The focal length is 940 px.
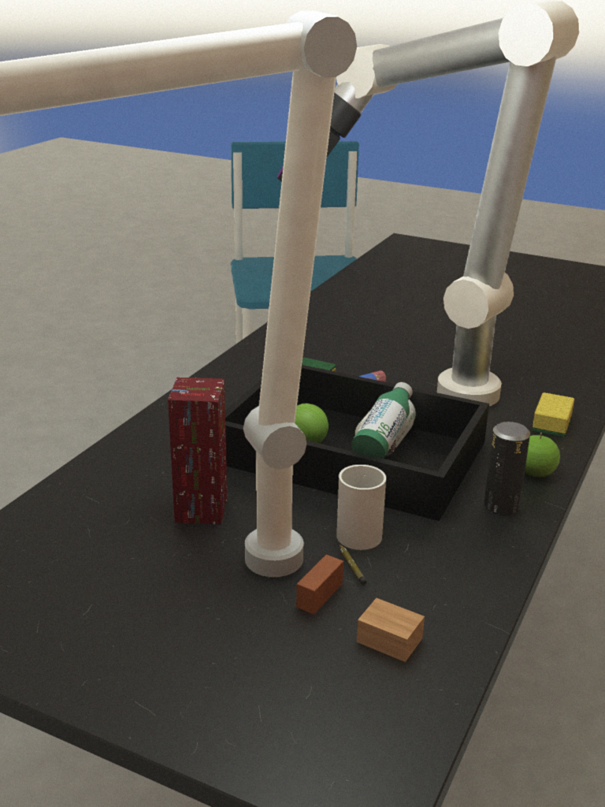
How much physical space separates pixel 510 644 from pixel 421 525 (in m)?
0.249

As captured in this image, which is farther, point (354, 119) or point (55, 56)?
point (354, 119)

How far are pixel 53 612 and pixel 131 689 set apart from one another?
6.94 inches

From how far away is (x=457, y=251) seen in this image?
8.281ft

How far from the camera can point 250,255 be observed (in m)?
4.691

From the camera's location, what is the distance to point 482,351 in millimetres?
1676

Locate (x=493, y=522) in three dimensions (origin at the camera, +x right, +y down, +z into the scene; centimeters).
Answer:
(28.1, 17.5, 138.3)

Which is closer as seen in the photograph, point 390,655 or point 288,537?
point 390,655

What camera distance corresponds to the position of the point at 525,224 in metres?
5.252

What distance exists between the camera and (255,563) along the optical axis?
1252mm

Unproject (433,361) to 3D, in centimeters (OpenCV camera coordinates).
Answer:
(26.3, -8.5, 188.6)

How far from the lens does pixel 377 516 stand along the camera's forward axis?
4.267ft

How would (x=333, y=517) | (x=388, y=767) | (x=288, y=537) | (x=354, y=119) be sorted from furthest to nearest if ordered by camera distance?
1. (x=354, y=119)
2. (x=333, y=517)
3. (x=288, y=537)
4. (x=388, y=767)

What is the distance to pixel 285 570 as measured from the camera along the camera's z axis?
1.252 metres

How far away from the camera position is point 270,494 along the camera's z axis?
1.213 m

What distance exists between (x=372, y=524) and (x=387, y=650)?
0.217 meters

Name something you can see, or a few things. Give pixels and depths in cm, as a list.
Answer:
- box (198, 449): 130.9 cm
- mug (361, 507): 128.3 cm

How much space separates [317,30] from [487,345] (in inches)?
32.56
